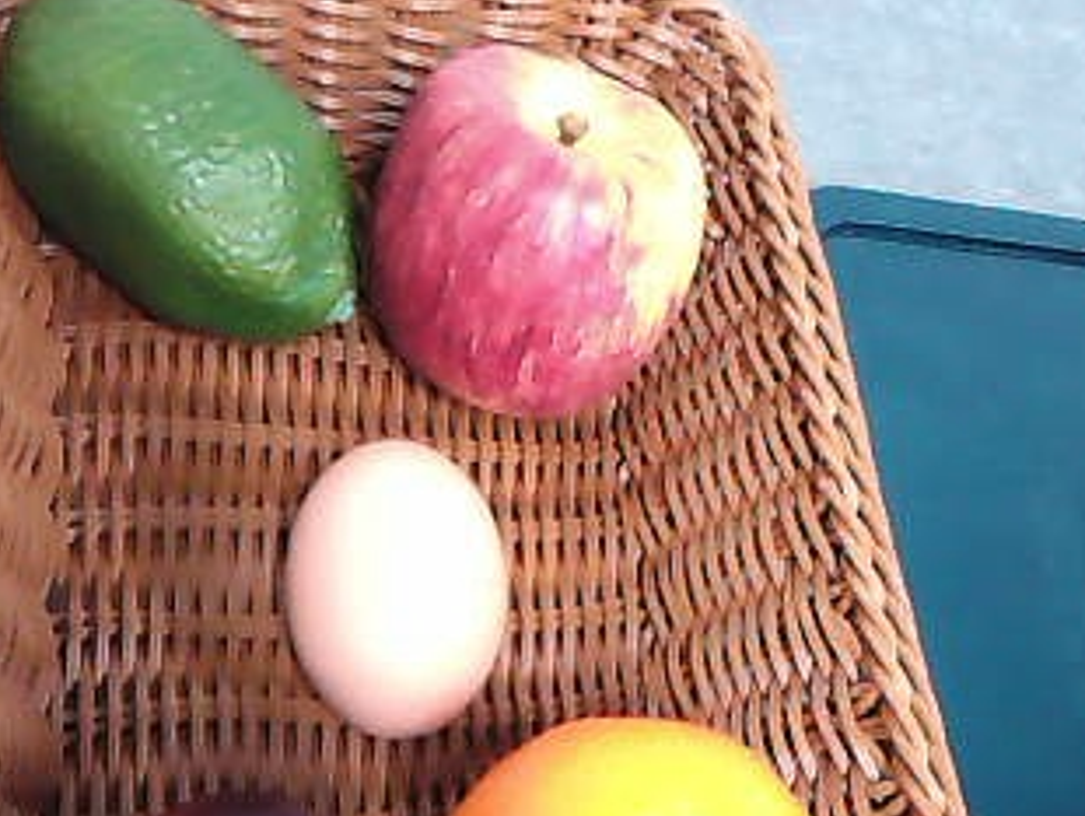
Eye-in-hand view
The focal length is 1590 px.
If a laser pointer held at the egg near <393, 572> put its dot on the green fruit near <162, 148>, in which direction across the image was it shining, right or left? Left
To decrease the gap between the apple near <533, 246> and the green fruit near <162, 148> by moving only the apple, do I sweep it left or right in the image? Left
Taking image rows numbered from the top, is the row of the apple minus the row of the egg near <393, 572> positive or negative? Negative
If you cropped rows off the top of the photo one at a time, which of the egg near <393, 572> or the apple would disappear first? The apple
